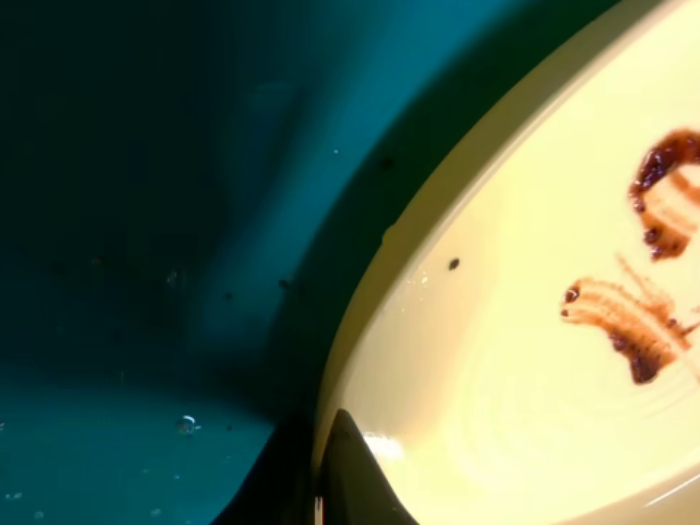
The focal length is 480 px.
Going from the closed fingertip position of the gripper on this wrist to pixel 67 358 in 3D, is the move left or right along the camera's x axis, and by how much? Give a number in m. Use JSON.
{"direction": "left", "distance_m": 0.037}

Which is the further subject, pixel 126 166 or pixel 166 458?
pixel 166 458

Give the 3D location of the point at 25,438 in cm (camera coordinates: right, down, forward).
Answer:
(-5.7, 3.1, 7.8)

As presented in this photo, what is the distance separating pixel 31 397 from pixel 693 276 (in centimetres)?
13.1

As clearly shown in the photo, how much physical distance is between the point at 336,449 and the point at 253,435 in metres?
0.028

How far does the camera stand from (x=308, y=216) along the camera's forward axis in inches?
2.80

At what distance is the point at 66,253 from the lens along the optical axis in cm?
6.3

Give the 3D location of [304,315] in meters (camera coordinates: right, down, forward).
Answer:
(-0.008, 0.009, 0.082)

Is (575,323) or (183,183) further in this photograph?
(575,323)

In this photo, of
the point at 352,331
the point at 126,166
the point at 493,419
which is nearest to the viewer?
the point at 126,166

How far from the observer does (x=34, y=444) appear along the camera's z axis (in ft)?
0.259

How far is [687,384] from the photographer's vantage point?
126 millimetres

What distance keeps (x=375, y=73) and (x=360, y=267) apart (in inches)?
1.24

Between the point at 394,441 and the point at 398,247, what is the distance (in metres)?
0.045

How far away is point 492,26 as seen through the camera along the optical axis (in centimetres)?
6.7

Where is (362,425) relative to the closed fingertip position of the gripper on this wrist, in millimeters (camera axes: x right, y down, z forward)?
(10, -1, 0)

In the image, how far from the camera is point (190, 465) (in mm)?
94

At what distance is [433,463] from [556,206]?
62 millimetres

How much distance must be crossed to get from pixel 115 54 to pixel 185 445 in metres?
0.071

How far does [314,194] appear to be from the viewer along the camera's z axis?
0.069 metres

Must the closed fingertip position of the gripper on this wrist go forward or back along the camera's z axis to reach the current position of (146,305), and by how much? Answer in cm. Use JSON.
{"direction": "back", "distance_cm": 2.3}

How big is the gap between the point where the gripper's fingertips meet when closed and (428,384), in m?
0.025

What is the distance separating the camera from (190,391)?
3.28 inches

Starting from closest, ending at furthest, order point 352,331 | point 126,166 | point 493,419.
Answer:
1. point 126,166
2. point 352,331
3. point 493,419

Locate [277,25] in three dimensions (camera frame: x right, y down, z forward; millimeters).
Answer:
(-9, -29, 57)

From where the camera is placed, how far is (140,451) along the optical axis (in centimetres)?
8.8

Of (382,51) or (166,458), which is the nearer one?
(382,51)
